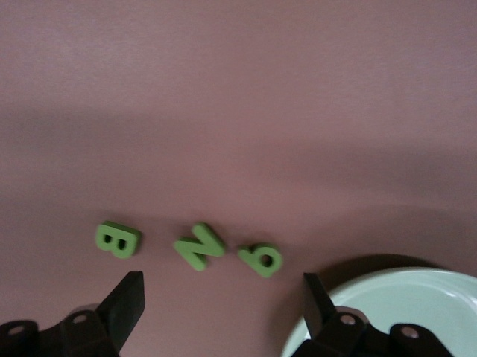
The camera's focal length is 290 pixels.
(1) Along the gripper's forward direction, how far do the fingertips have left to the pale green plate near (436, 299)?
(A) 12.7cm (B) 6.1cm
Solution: B
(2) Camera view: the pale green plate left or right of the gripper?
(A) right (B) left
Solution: A
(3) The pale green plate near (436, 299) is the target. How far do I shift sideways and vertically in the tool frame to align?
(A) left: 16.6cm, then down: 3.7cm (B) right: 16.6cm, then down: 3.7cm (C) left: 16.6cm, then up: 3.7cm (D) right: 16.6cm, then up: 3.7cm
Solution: B
